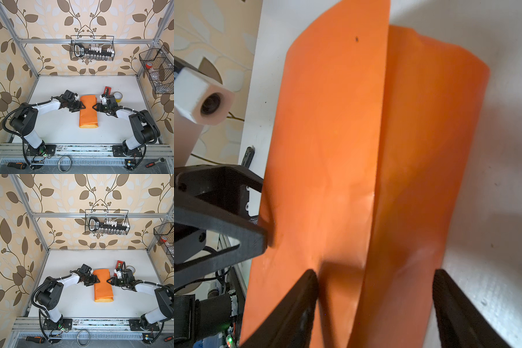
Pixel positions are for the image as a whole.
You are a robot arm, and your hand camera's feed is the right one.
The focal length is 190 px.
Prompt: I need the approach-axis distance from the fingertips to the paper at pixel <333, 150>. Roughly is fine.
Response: 0.02 meters.

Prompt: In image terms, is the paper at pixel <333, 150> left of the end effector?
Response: Yes.

